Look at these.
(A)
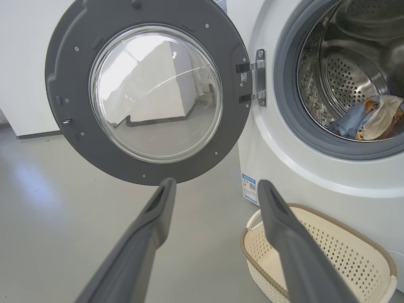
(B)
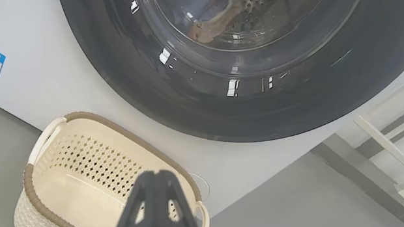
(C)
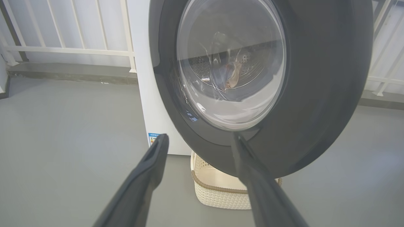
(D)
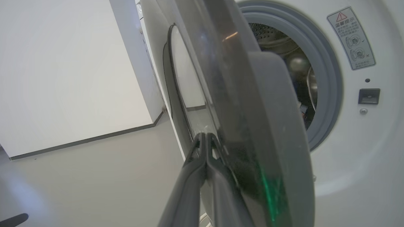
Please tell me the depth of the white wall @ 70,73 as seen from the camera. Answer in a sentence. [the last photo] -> The range from the camera to the white wall @ 70,73 is 1391 millimeters.
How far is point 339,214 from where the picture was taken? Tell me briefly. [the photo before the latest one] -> The camera depth at point 339,214 is 520 millimeters.
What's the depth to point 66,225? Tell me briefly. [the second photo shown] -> The z-distance from the camera to point 66,225 is 372 millimeters.
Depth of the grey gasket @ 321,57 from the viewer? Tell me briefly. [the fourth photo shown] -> The depth of the grey gasket @ 321,57 is 221 millimeters.
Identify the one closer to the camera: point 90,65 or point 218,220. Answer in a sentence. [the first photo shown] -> From the camera's viewpoint, the closer of point 90,65 and point 218,220 is point 90,65.
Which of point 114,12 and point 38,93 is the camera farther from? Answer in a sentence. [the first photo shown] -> Checking point 114,12 against point 38,93, the farther from the camera turns out to be point 38,93.
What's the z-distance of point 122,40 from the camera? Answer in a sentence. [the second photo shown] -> The distance between the camera and point 122,40 comes out to 435 millimeters.
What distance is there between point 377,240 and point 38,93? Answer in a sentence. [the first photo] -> Taking depth into account, point 377,240 and point 38,93 are 2287 millimeters apart.
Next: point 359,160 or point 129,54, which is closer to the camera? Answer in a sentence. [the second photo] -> Between point 359,160 and point 129,54, the one closer to the camera is point 129,54.
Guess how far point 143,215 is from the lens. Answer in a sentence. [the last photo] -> Seen from the camera, point 143,215 lies at a depth of 670 millimeters.
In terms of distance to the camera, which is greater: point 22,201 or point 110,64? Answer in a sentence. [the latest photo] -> Of point 22,201 and point 110,64, the one farther from the camera is point 110,64.
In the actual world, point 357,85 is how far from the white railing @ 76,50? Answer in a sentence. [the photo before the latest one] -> The straight-line distance between point 357,85 and the white railing @ 76,50 is 1530 millimeters.
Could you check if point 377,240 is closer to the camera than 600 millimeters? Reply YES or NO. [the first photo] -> YES
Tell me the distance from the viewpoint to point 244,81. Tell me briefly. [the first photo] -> The distance from the camera to point 244,81 is 486 millimeters.
